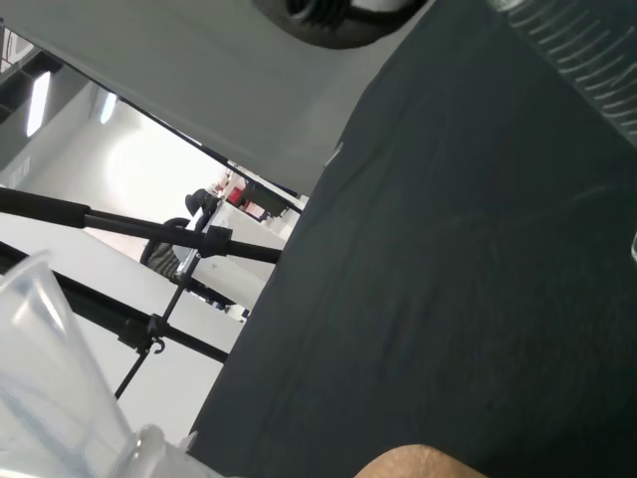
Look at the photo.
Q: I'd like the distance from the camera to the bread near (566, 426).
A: I can't spot any bread.
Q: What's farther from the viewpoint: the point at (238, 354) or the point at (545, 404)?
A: I'd go with the point at (238, 354).
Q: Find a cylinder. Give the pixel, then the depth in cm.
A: (583, 49), 12.9 cm
